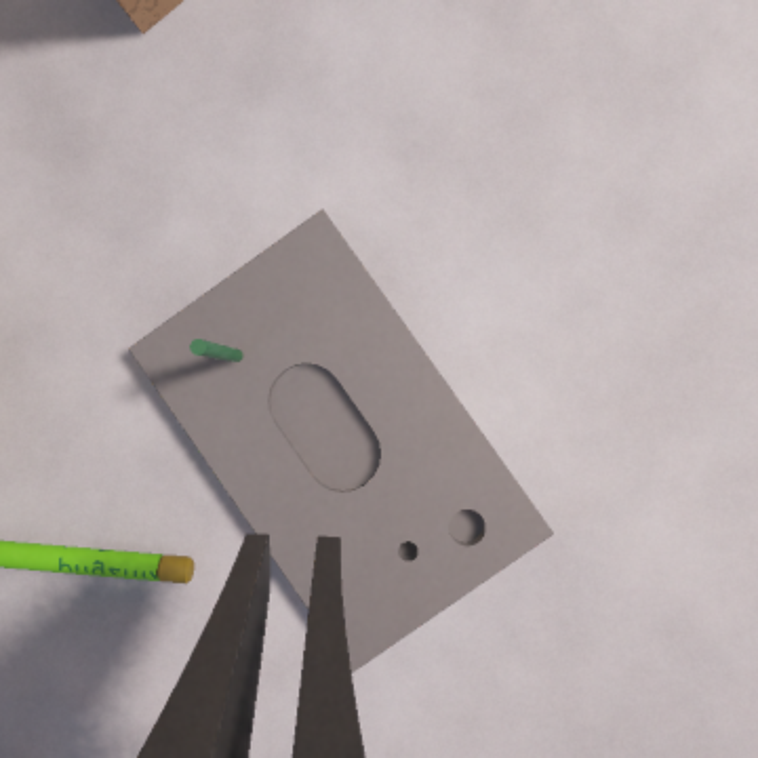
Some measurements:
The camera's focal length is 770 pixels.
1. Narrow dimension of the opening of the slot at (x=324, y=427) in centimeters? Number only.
2.4
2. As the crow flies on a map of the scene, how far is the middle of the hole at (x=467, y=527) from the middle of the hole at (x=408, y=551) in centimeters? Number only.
1.9
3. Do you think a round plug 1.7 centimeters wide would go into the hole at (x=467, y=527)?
no
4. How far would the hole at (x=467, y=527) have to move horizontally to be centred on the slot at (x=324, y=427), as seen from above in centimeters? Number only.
5.3
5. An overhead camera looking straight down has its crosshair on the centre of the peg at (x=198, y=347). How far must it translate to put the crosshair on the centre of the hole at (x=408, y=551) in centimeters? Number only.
8.0
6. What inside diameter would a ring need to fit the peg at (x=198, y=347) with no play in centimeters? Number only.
0.4
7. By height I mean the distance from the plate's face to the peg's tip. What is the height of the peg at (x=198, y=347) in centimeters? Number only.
4.6
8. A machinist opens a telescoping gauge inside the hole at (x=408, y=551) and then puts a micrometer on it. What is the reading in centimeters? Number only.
0.6
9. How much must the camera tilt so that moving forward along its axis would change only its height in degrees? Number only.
2
